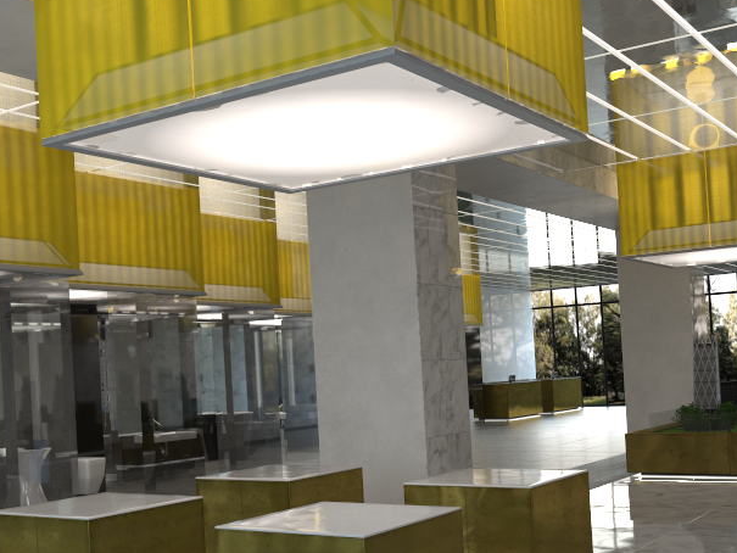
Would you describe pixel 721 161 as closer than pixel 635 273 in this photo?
Yes

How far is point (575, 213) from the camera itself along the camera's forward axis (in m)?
23.0

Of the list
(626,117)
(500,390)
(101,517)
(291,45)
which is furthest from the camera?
(500,390)

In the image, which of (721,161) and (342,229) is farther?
(721,161)

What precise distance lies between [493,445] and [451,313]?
16.2m

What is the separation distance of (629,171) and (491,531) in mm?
12156

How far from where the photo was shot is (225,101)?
7.08 metres

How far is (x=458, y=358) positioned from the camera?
47.8ft

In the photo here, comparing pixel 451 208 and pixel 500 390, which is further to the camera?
pixel 500 390

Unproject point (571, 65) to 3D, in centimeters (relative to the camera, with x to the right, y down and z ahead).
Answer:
(164, -172, 912)

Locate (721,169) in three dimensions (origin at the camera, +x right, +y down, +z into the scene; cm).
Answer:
(612, -182, 1974)

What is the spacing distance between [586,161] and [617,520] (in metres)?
7.38

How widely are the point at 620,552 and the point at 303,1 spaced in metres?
8.35

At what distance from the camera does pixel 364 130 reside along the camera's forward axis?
330 inches

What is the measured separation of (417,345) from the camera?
44.7ft

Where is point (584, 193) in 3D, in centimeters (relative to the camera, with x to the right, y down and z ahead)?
(391, -150, 2031)

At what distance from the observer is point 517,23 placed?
812 cm

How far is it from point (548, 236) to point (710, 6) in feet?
65.1

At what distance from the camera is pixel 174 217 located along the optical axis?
19.2 meters

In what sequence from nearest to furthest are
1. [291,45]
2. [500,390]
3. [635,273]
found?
[291,45]
[635,273]
[500,390]

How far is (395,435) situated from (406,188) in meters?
3.22

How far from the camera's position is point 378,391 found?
1388 centimetres

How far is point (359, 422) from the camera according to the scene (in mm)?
13996
